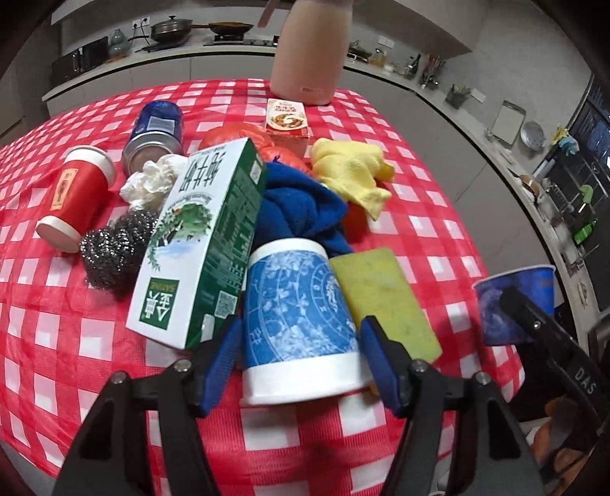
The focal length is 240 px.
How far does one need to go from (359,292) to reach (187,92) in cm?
46.6

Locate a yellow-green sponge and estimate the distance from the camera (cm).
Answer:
[385,301], 14.9 cm

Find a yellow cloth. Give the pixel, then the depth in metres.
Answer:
[355, 168], 0.191 metres

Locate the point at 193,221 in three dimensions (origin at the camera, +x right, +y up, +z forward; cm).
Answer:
(-5.4, 2.0, 11.1)

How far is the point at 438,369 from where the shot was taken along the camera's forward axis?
0.156 m

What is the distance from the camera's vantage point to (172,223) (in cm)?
11.5

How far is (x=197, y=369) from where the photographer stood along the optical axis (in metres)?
0.074

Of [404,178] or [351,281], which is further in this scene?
[404,178]

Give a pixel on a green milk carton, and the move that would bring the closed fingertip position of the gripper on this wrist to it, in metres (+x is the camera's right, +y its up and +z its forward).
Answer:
[202, 244], offset (-0.045, 0.042, -0.027)

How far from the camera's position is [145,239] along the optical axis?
5.06 inches

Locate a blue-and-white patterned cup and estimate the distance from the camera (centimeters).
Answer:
(301, 328), 10.0 centimeters

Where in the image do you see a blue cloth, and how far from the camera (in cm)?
(301, 210), 16.3 cm

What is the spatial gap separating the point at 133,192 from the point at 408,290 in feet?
0.733

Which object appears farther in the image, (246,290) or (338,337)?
(246,290)

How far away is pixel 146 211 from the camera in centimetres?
13.9

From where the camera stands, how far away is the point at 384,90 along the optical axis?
1.348 metres

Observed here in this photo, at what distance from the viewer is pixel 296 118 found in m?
0.250

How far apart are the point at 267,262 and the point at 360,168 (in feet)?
0.432

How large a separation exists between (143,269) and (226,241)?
0.167ft

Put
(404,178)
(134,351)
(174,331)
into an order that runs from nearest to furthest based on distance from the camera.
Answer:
(174,331) < (134,351) < (404,178)

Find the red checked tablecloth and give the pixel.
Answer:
[76,343]

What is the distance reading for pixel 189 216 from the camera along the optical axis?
0.113 m

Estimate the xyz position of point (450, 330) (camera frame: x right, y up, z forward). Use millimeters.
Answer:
(143, -66, 178)
